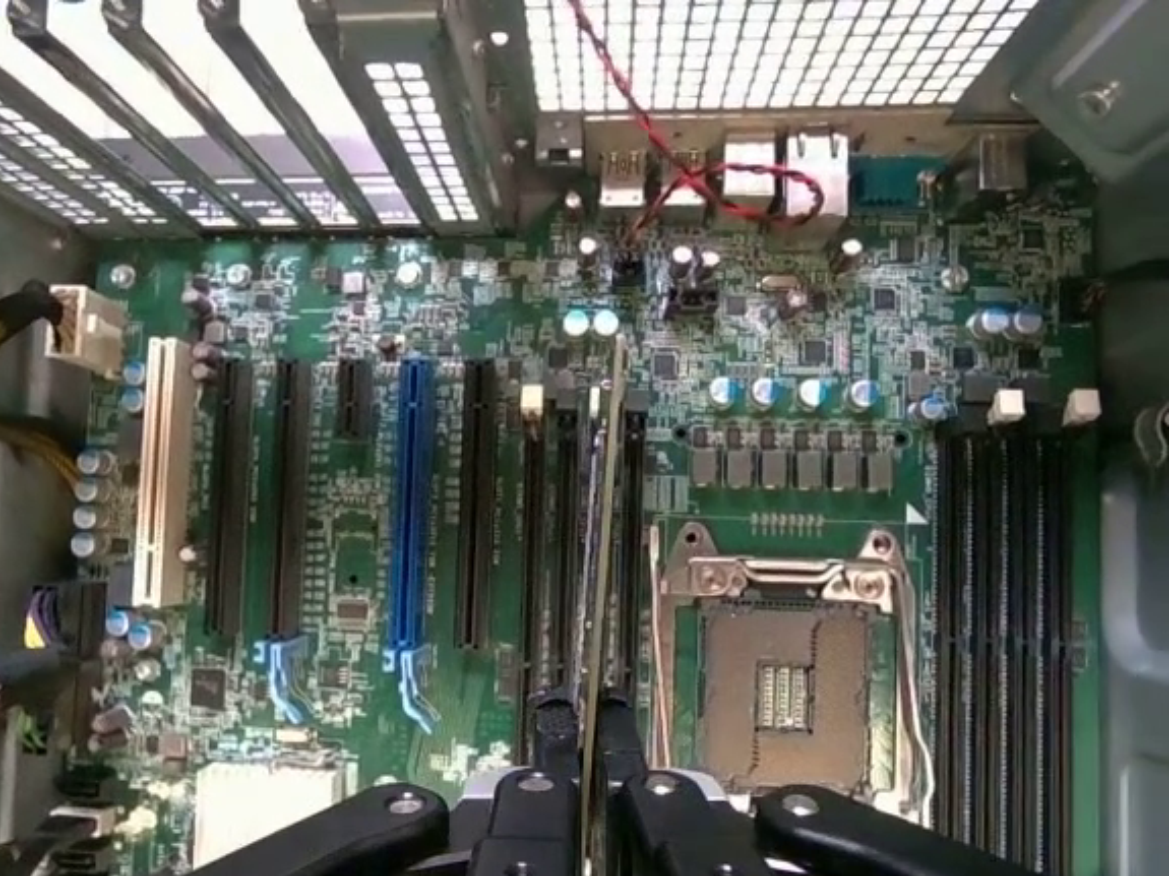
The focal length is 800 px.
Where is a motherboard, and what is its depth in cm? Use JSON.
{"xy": [366, 452], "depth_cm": 26.1}
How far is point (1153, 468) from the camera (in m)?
0.22
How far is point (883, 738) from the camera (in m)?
0.24
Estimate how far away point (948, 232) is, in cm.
24.6
